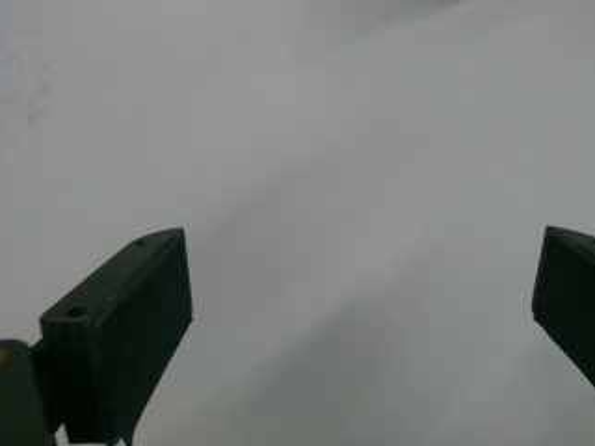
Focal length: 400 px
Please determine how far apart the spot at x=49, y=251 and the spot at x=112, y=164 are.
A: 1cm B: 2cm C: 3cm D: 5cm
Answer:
D
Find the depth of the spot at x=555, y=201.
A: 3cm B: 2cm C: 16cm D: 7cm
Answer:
C
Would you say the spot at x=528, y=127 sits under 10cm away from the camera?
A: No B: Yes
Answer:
A
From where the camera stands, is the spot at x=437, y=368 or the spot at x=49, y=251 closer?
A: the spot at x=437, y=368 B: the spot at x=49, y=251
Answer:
A
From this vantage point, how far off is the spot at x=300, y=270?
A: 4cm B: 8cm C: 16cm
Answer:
C
